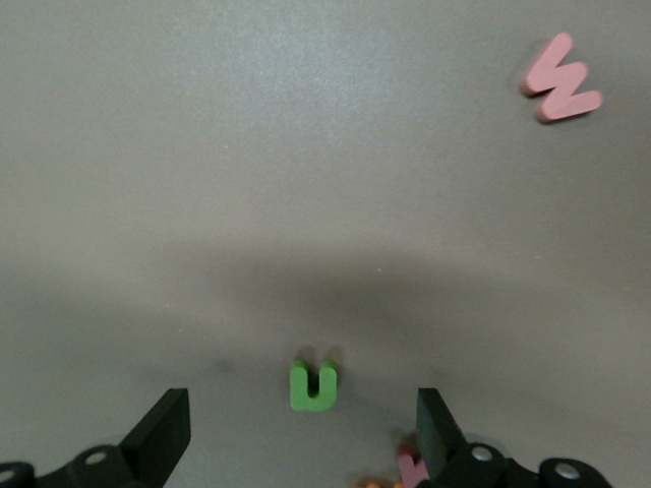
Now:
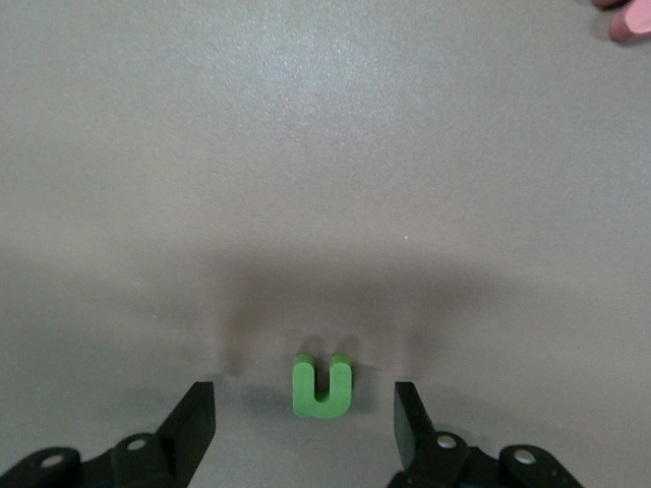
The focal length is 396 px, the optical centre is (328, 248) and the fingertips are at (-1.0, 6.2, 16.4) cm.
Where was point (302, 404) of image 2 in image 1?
[297, 397]
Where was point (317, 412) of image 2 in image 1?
[310, 405]
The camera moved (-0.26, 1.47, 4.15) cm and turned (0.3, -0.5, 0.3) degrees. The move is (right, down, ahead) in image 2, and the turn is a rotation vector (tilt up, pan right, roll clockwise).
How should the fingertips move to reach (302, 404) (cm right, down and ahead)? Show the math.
Match in image 1: (297, 397)
Lens distortion: small
Corrected for the turn = (297, 397) rotated by (-0.3, 0.5, -0.3) degrees = (301, 399)
Parallax in y = 399 - 404 = -5 px, too small to triangulate
Depth by eye: about 15.5 cm
Right of the camera = (x - centre x) * depth / focal length = (302 - 328) * 15.5 / 396 = -1.0 cm
Down from the camera = (y - centre y) * depth / focal length = (404 - 248) * 15.5 / 396 = 6.1 cm
Offset = (right, down, depth) - fingertips = (-1.0, 6.1, 15.5) - (-1.0, 6.2, 16.4) = (0.0, -0.1, -0.9) cm
Between the fingers? yes
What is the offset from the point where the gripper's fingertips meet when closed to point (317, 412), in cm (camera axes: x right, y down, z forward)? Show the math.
Match in image 1: (310, 405)
Lens distortion: small
Corrected for the turn = (310, 405) rotated by (-0.3, 0.5, -0.3) degrees = (314, 407)
Parallax in y = 407 - 412 = -5 px, too small to triangulate
Depth by eye: about 15.6 cm
Right of the camera = (x - centre x) * depth / focal length = (317 - 328) * 15.6 / 396 = -0.4 cm
Down from the camera = (y - centre y) * depth / focal length = (412 - 248) * 15.6 / 396 = 6.5 cm
Offset = (right, down, depth) - fingertips = (-0.4, 6.5, 15.6) - (-1.0, 6.2, 16.4) = (0.6, 0.3, -0.8) cm
Between the fingers? yes
